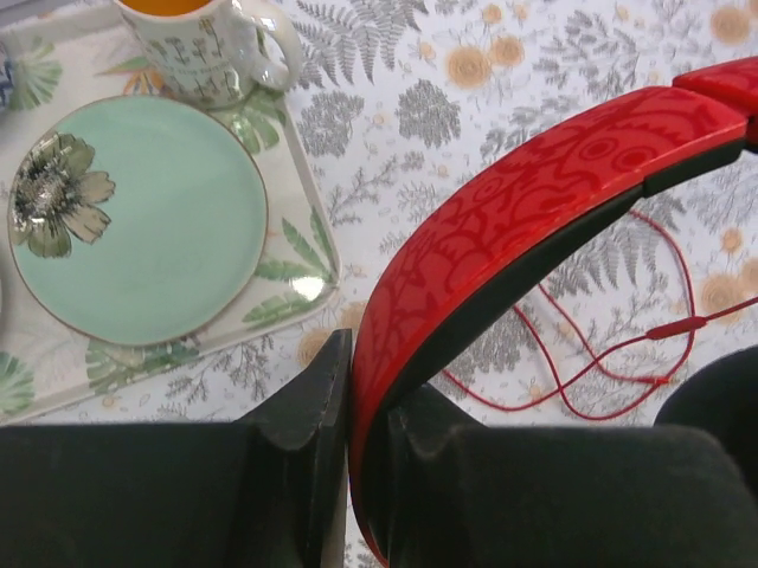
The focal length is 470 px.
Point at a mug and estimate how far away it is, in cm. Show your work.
Position in the image: (206, 50)
Endpoints: (146, 55), (301, 55)
Apparent size = 301 - 146 = 155 px
Actual size ≈ 10.9 cm
Distance from the camera = focal length · actual size / apparent size = 470 · 10.9 / 155 = 33.1 cm
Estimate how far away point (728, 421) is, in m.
0.15
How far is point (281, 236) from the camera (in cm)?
39.4
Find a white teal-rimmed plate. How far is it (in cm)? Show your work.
Position in the image: (137, 207)
Endpoints: (46, 309), (226, 129)
Apparent size = √((226 - 46)² + (309 - 129)²) = 255 px
Actual size ≈ 19.7 cm
Distance from the camera = focal length · actual size / apparent size = 470 · 19.7 / 255 = 36.3 cm
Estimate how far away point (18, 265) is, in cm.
35.2
